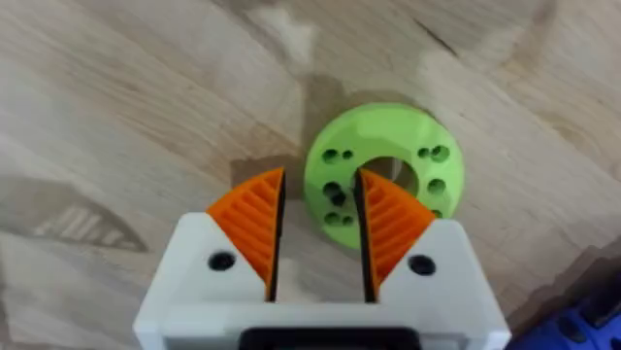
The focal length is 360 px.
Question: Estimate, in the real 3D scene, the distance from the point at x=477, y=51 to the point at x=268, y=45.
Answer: Roughly 4.4 inches in a straight line.

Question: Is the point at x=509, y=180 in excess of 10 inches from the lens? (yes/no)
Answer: no

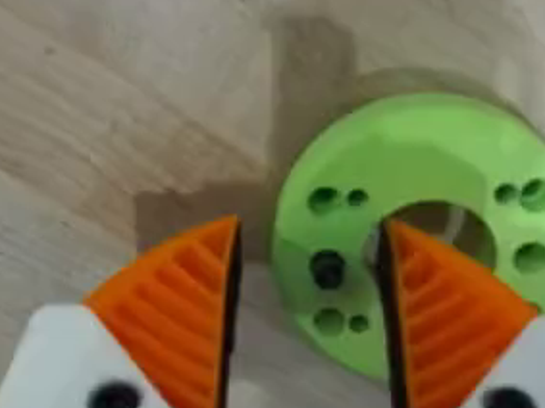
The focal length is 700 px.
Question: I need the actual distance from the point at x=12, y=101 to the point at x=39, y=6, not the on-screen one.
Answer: Around 1.1 inches, point to point.

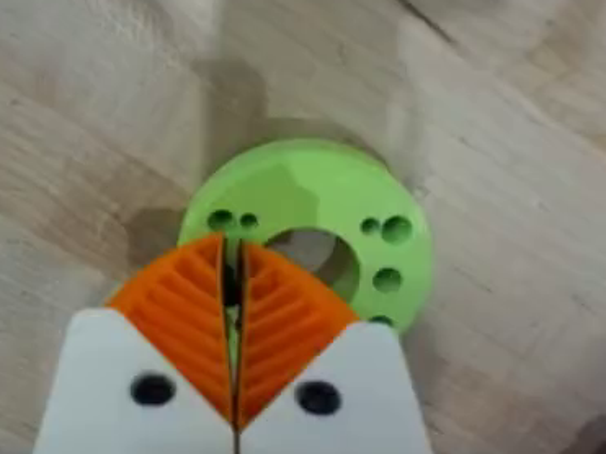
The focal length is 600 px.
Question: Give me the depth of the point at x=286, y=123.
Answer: Its depth is about 8.2 inches.

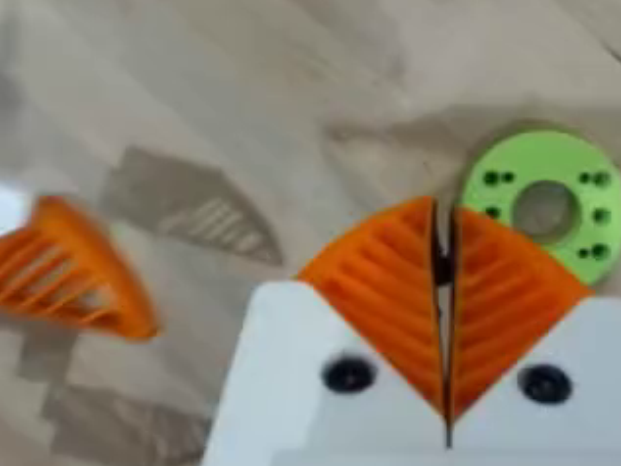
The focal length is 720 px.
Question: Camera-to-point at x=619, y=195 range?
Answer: 14.0 inches from the camera.

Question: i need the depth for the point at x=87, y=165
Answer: Somewhere near 16.6 inches.

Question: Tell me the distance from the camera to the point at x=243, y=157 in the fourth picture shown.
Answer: I'd say 16.0 inches.

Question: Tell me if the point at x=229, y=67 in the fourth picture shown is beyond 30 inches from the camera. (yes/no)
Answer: no

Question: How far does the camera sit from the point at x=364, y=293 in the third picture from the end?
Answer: Estimated at 7.9 inches.

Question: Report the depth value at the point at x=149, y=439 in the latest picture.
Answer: The camera is 17.5 inches from the point at x=149, y=439 in the latest picture.

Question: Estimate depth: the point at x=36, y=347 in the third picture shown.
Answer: About 9.0 inches from the camera.

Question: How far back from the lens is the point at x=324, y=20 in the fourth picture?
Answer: 15.2 inches from the camera.

